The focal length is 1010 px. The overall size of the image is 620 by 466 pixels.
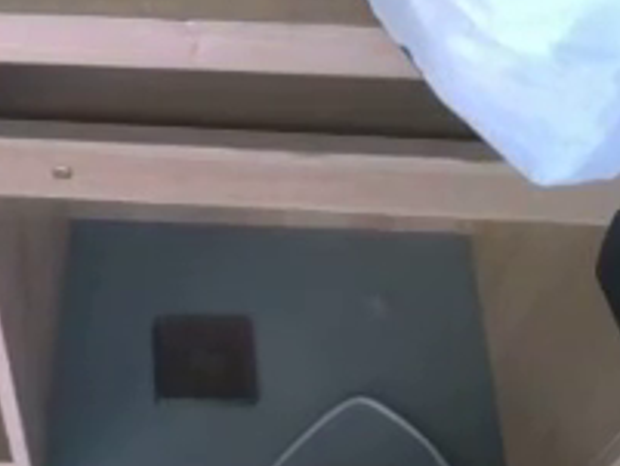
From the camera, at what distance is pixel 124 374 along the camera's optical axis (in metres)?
1.038

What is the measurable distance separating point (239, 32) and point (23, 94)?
134 millimetres

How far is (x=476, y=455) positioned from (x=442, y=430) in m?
0.040

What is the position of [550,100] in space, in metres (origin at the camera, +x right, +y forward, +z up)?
(0.080, 0.376, 0.045)

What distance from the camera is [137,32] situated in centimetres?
42.4

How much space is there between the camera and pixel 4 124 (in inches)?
19.42

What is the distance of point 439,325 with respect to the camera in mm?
1132

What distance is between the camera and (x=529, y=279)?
3.384ft

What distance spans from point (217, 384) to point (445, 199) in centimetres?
55.4

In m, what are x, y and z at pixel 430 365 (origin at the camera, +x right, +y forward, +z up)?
(0.119, 1.102, -0.140)

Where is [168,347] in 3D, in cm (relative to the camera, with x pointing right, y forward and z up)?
(-15.2, 106.5, -12.1)

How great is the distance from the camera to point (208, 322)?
108.9 centimetres

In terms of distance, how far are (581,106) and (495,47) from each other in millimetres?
38

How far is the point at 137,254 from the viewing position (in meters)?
1.124

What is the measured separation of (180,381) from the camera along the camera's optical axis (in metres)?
1.045

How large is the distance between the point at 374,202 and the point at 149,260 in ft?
2.010

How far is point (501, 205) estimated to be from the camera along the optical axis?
558 mm

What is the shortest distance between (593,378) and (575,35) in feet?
1.826
